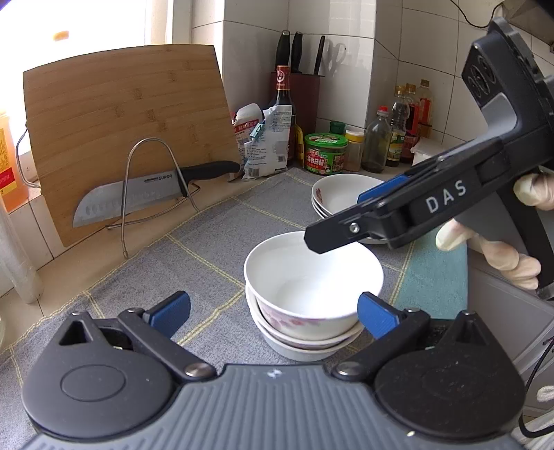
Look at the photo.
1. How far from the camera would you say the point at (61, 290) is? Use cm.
26.1 cm
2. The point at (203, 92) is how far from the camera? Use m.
0.399 m
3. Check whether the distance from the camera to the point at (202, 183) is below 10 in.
No
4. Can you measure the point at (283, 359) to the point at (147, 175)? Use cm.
29.6 cm
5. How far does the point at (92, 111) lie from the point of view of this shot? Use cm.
25.6 cm
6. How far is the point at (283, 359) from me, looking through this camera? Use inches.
8.8 in
